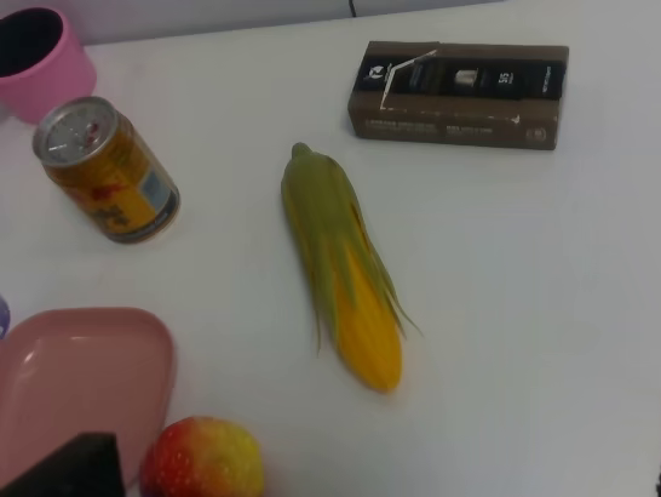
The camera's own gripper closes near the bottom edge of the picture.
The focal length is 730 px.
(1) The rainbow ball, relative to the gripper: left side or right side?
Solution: Left
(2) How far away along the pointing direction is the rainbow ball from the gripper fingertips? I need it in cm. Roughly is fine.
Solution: Approximately 20 cm
